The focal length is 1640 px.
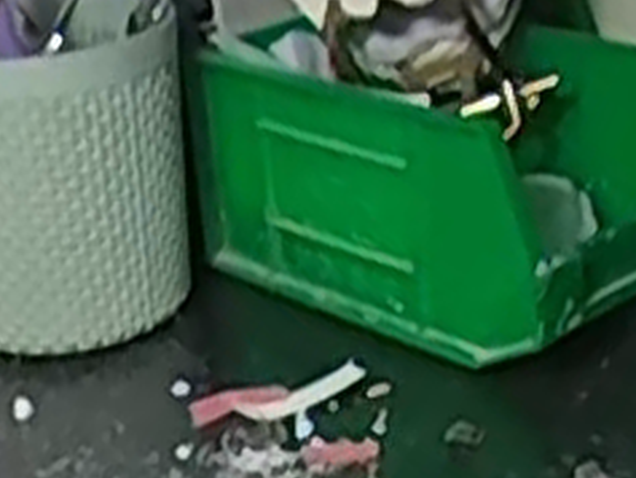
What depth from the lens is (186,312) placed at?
59.3 cm

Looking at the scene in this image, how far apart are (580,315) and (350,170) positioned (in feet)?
0.31

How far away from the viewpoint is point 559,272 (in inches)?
19.94

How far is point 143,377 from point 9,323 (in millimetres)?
51

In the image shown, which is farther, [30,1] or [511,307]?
[30,1]

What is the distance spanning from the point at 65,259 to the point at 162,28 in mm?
85

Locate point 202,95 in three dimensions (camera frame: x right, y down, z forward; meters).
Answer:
(-0.042, -0.052, 0.596)

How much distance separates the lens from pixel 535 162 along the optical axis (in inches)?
23.95

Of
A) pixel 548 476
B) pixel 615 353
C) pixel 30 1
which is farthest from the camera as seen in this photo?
pixel 30 1

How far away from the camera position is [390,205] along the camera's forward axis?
0.54 metres

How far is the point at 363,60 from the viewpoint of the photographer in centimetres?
58.4

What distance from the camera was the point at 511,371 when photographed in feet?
1.73

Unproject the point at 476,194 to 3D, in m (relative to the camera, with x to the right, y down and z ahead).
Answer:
(0.049, -0.014, 0.508)

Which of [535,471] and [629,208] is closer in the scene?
[535,471]

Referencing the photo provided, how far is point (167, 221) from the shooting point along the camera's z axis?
1.888 feet

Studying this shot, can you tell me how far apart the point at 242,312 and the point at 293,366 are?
50 millimetres

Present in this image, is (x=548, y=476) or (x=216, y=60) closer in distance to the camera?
(x=548, y=476)

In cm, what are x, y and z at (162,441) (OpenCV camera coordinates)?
(-4.8, 6.3, 50.7)

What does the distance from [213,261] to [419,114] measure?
139 mm

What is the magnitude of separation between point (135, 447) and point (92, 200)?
8.9 cm

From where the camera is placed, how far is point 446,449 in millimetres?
489

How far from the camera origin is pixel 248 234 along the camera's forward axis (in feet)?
1.99

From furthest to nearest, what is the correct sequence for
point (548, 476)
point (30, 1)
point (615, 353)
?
point (30, 1) → point (615, 353) → point (548, 476)
